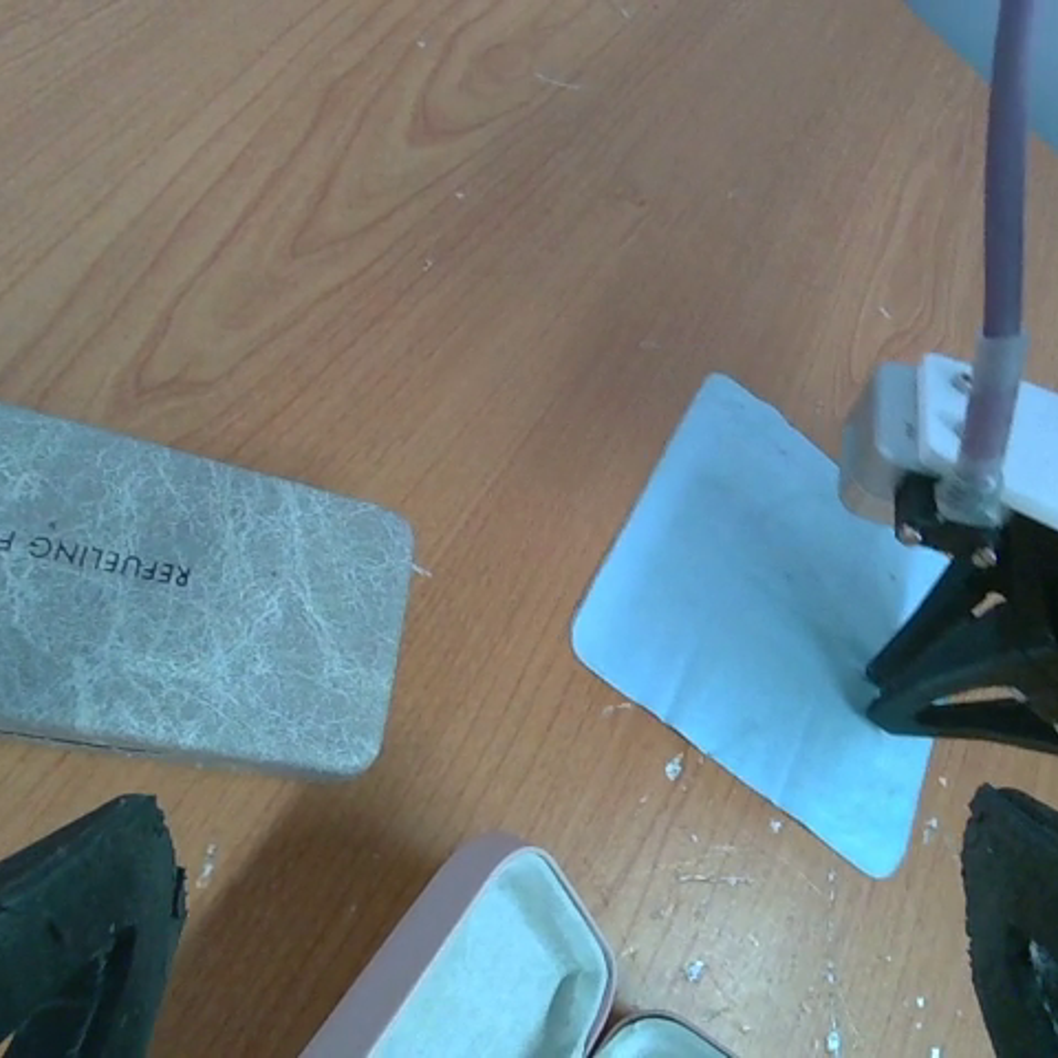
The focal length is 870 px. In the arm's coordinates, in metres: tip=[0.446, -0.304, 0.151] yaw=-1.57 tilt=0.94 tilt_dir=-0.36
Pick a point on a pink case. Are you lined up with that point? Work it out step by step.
Pink case: pixel (391, 979)
Where the gripper would land if lowered straight down: (316, 886)
Error right in the image ≈ 0.008 m
Error up in the image ≈ -0.019 m
Image right, in the arm's axes = (cos(yaw), sin(yaw)) = (cos(-1.57), sin(-1.57)) = (0.001, -1.000)
Image up, in the arm's axes = (-sin(yaw), cos(yaw)) = (1.000, 0.001)
Move = error right · image right + error up · image up = 0.008 · (0.001, -1.000) + (-0.019) · (1.000, 0.001) = (-0.019, -0.008) m
Target = tip + move = (0.446, -0.304) + (-0.019, -0.008) = (0.427, -0.312) m
Distance to move = √((-0.019)² + (-0.008)²) = 0.021 m
Lined up (within 0.02 m)? 0.021 ≥ 0.02, so no
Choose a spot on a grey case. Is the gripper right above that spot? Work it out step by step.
Grey case: pixel (67, 583)
Where the gripper would land if lowered straight down: (316, 886)
Error right in the image ≈ -0.065 m
Error up in the image ≈ 0.054 m
Image right, in the arm's axes = (cos(yaw), sin(yaw)) = (cos(-1.57), sin(-1.57)) = (0.001, -1.000)
Image up, in the arm's axes = (-sin(yaw), cos(yaw)) = (1.000, 0.001)
Move = error right · image right + error up · image up = -0.065 · (0.001, -1.000) + 0.054 · (1.000, 0.001) = (0.054, 0.065) m
Target = tip + move = (0.446, -0.304) + (0.054, 0.065) = (0.500, -0.239) m
Distance to move = √(0.054² + 0.065²) = 0.085 m
Lined up (within 0.02 m)? 0.085 ≥ 0.02, so no
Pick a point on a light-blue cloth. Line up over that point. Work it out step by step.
Light-blue cloth: pixel (739, 611)
Where the gripper would land if lowered straight down: (316, 886)
Error right in the image ≈ 0.132 m
Error up in the image ≈ 0.090 m
Image right, in the arm's axes = (cos(yaw), sin(yaw)) = (cos(-1.57), sin(-1.57)) = (0.001, -1.000)
Image up, in the arm's axes = (-sin(yaw), cos(yaw)) = (1.000, 0.001)
Move = error right · image right + error up · image up = 0.132 · (0.001, -1.000) + 0.090 · (1.000, 0.001) = (0.090, -0.132) m
Target = tip + move = (0.446, -0.304) + (0.090, -0.132) = (0.536, -0.436) m
Distance to move = √(0.090² + (-0.132)²) = 0.160 m
Lined up before the move (within 0.02 m)? 0.160 ≥ 0.02, so no
